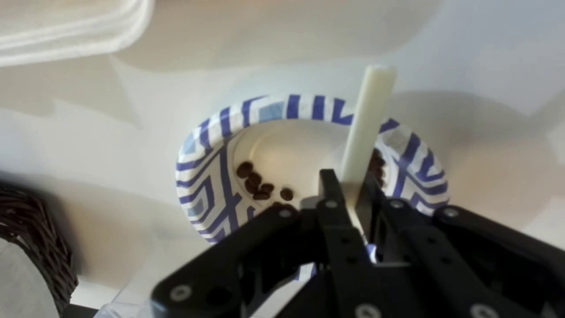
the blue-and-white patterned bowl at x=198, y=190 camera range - 18.8 cm
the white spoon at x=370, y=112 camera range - 12.8 cm
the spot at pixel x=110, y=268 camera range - 34.7 cm
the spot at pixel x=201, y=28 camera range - 15.6 cm
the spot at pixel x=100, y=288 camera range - 38.7 cm
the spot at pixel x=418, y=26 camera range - 14.1 cm
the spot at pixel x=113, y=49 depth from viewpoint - 11.7 cm
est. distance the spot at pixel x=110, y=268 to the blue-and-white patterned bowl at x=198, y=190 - 23.2 cm
